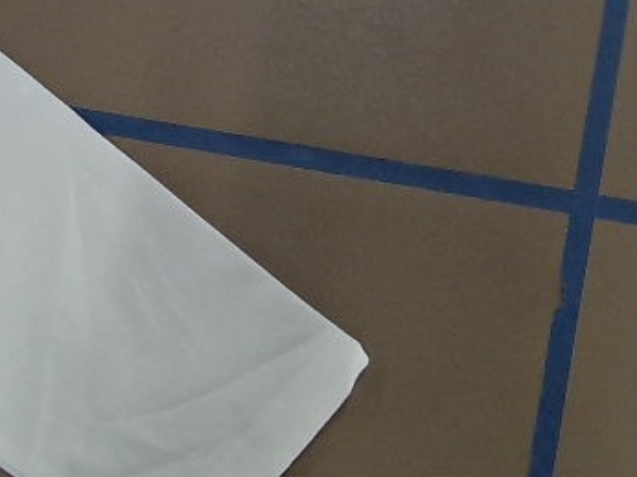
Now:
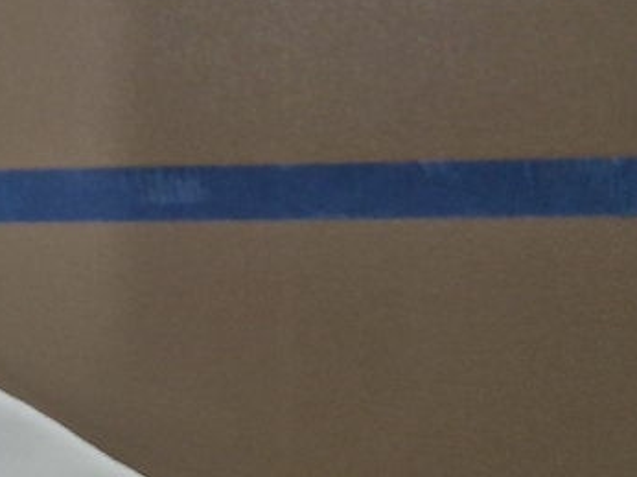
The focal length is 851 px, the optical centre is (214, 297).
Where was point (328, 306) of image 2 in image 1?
[356, 213]
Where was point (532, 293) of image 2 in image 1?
[440, 222]
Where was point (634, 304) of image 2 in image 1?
[480, 233]
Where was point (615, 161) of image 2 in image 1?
[481, 175]
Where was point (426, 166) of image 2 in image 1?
[406, 163]
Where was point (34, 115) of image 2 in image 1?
[247, 112]
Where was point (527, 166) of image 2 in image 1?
[446, 171]
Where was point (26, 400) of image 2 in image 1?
[216, 231]
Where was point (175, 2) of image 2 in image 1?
[316, 79]
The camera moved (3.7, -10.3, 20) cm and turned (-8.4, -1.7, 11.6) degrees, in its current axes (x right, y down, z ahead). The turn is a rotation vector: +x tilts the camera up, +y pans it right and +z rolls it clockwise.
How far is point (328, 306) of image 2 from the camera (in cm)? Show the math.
Same point in image 1: (356, 213)
Lens distortion: small
With the camera's turn undone = (356, 213) rotated by (8.4, 1.7, -11.6) degrees = (353, 54)
Shift in y = 54 − 306 = -252 px
Pixels from centre = 54 − 297 = -243 px
Depth = (focal length × move down − pixels from centre × move ahead) / shift = (851 × (-10.3) − (-243) × 20) / (-252) = (-8765.3 − (-4860)) / (-252) = -3905.3 / (-252) = 15.5 cm
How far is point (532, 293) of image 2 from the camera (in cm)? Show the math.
Same point in image 1: (440, 222)
Lens distortion: small
With the camera's turn undone = (440, 222) rotated by (8.4, 1.7, -11.6) degrees = (441, 45)
Shift in y = 45 − 293 = -248 px
Pixels from centre = 45 − 297 = -252 px
Depth = (focal length × move down − pixels from centre × move ahead) / shift = (851 × (-10.3) − (-252) × 20) / (-248) = (-8765.3 − (-5040)) / (-248) = -3725.3 / (-248) = 15.0 cm
